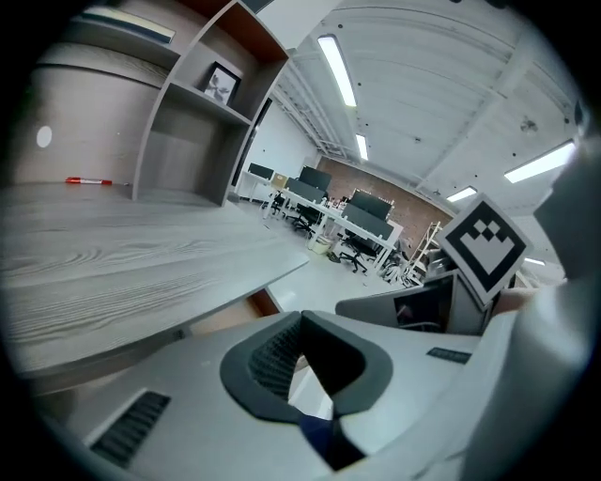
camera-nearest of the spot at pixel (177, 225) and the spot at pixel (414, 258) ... The spot at pixel (177, 225).
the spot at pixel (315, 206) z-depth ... 7.7 feet.
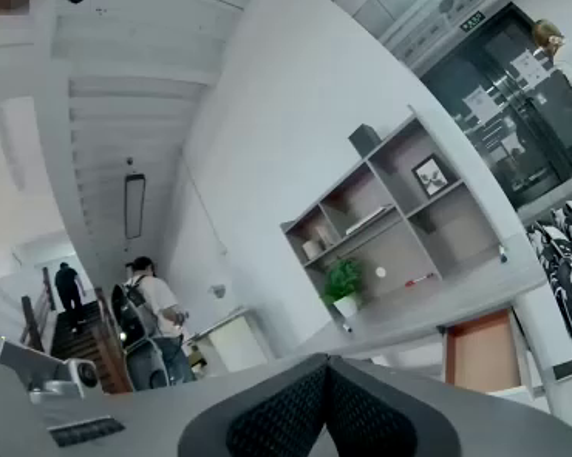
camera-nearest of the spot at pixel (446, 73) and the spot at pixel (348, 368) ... The spot at pixel (348, 368).
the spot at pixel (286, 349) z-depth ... 6.0 feet.
